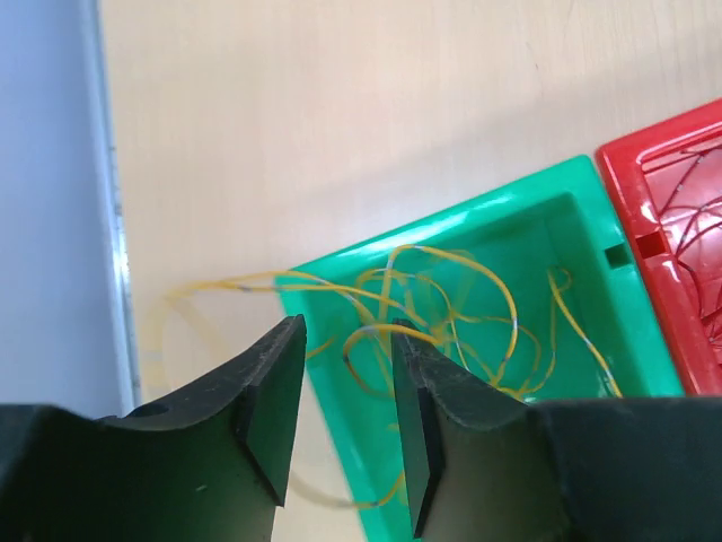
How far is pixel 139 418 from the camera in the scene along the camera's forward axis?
6.6cm

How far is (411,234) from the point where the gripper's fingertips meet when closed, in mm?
40

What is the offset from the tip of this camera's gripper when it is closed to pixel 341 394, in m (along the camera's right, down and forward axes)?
(-0.004, 0.033, 0.037)

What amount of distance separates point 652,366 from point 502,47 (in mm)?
164

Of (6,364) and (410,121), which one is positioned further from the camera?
(6,364)

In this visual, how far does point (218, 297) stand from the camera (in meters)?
0.270

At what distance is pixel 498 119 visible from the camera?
0.221m

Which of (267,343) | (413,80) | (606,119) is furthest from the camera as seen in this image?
(413,80)

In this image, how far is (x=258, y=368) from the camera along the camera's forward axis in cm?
9.8

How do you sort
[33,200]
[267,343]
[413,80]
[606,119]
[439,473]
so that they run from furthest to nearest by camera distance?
[33,200] → [413,80] → [606,119] → [267,343] → [439,473]

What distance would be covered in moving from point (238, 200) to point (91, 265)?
137 mm

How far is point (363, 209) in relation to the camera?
0.242 m

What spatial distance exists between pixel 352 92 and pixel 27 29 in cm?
22.5

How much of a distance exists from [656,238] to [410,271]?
0.371 ft

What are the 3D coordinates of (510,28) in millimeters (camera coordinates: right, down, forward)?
(73, -124, 218)

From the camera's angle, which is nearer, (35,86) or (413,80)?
(413,80)

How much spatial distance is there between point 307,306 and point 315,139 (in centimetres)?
11.6

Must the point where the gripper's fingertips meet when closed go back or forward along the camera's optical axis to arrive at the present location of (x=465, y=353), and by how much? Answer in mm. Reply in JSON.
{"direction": "forward", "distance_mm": 76}

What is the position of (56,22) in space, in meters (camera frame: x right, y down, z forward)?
(-0.214, -0.178, 0.305)

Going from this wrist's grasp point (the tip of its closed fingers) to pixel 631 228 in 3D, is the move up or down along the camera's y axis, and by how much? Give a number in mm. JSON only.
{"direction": "up", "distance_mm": 32}

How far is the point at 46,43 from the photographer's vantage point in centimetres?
29.7

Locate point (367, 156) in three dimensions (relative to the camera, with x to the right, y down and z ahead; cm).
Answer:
(0.2, -6.6, 24.0)

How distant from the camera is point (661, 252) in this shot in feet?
0.463

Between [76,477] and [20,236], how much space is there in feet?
0.986

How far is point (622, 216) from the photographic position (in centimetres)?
14.4

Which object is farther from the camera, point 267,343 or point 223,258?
point 223,258

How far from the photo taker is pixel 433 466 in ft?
0.219
